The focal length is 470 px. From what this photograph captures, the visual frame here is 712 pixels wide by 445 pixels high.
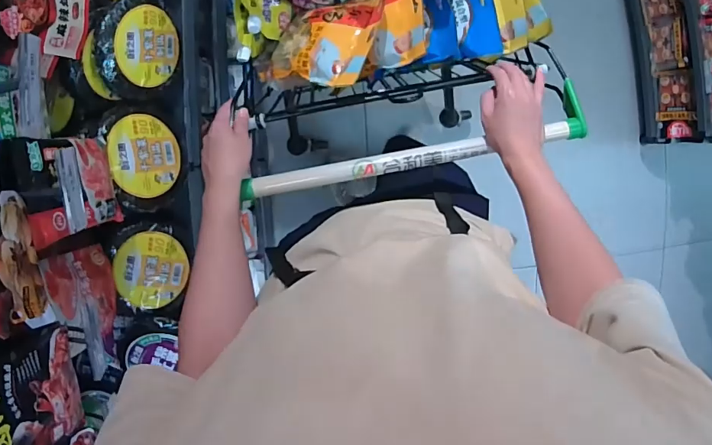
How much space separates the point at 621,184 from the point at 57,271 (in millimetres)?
1836

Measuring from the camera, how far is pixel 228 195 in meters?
0.582

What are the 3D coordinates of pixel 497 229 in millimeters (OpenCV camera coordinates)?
(196, 12, 632)

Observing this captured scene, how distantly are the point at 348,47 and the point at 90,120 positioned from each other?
531 mm

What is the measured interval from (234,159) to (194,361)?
0.895 ft

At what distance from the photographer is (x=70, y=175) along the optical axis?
1.566ft

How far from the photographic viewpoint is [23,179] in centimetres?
52.0

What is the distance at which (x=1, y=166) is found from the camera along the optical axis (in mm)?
491

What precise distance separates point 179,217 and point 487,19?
2.189ft

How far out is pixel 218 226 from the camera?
1.821ft

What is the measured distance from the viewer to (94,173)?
2.164ft

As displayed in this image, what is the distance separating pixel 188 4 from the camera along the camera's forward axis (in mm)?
857

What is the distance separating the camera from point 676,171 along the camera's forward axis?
1.562m

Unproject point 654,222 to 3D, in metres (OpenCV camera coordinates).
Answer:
(1.207, 0.030, 1.617)

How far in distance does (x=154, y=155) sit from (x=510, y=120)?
62.1 centimetres

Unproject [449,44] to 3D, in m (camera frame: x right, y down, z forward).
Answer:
(0.147, -0.268, 0.674)

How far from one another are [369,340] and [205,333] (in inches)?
9.38

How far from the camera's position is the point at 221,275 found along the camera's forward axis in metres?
0.529
